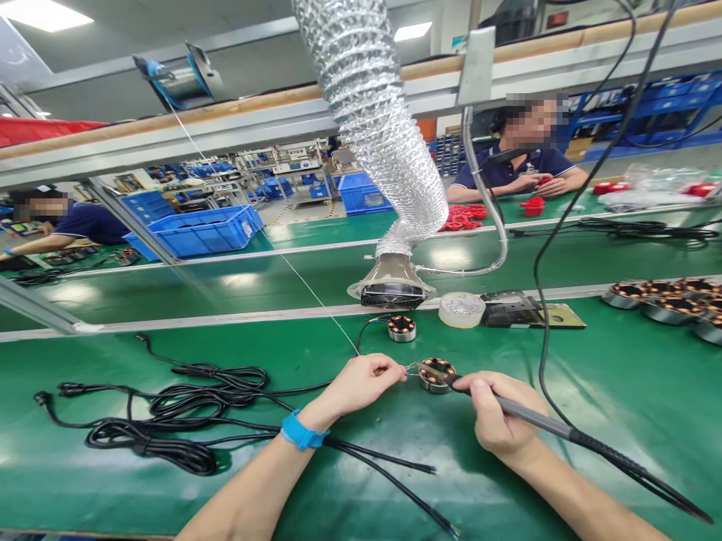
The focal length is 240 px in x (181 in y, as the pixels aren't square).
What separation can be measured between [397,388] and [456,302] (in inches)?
10.45

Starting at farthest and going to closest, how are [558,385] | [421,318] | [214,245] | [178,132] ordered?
1. [214,245]
2. [421,318]
3. [558,385]
4. [178,132]

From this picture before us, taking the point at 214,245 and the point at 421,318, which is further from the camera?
the point at 214,245

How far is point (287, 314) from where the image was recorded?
60.8 centimetres

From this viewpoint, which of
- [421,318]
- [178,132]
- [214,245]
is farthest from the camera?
[214,245]

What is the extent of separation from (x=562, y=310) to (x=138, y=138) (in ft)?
2.636

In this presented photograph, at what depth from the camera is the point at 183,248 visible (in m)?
1.019

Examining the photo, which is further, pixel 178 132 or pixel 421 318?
pixel 421 318

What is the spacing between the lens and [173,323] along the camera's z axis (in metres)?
0.625

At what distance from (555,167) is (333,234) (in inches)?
46.48

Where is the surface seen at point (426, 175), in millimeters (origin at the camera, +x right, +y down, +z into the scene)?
(87, -168, 318)

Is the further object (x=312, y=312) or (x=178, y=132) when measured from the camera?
(x=312, y=312)

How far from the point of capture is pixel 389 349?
46.1 cm

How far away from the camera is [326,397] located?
297 mm

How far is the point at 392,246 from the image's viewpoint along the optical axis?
0.521m

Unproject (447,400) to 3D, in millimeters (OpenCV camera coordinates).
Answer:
(130, 262, 365)

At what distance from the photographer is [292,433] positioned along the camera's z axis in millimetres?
270

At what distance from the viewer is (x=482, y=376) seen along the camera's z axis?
0.819 feet

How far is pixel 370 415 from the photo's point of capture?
36.0cm

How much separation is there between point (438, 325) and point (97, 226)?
1840 mm

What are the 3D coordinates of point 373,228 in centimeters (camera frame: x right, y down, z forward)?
(5.7, -26.3, 109.6)

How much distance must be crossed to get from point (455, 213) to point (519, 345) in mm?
746

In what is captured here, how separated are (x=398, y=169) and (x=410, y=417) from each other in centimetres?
45.5
